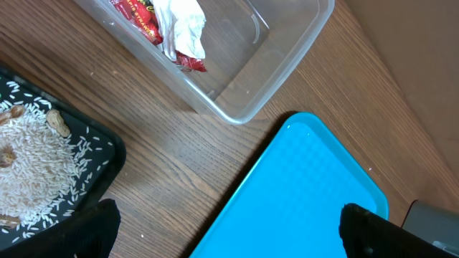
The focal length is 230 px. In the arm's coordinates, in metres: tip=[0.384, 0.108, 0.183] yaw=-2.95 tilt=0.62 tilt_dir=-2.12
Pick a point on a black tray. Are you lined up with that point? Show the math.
Black tray: at (112, 153)
Where the gripper would land if lowered vertically: (156, 157)
Gap right in the image: about -0.046 m
Gap up in the image: about 0.006 m
Image right, in the arm's axes = (cos(yaw), sin(yaw)) = (cos(-2.95), sin(-2.95)) = (-0.982, -0.190)
Image up, in the arm's axes = (-sin(yaw), cos(yaw)) = (0.190, -0.982)
Move = gap right * image right + gap up * image up = -0.046 * (-0.982, -0.190) + 0.006 * (0.190, -0.982) = (0.046, 0.003) m
Goal = tip + move = (0.384, 0.108) + (0.046, 0.003) = (0.430, 0.111) m
Distance to move = sqrt(0.046^2 + 0.003^2) = 0.046 m
Lined up (within 0.02 m)? 0.046 >= 0.02, so no
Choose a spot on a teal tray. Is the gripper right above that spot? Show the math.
Teal tray: at (276, 221)
Where the gripper would land if lowered vertically: (156, 157)
Gap right in the image: about 0.168 m
Gap up in the image: about -0.102 m
Image right, in the arm's axes = (cos(yaw), sin(yaw)) = (cos(-2.95), sin(-2.95)) = (-0.982, -0.190)
Image up, in the arm's axes = (-sin(yaw), cos(yaw)) = (0.190, -0.982)
Move = gap right * image right + gap up * image up = 0.168 * (-0.982, -0.190) + (-0.102) * (0.190, -0.982) = (-0.184, 0.068) m
Goal = tip + move = (0.384, 0.108) + (-0.184, 0.068) = (0.200, 0.176) m
Distance to move = sqrt((-0.184)^2 + 0.068^2) = 0.196 m
Lined up (within 0.02 m)? 0.196 >= 0.02, so no
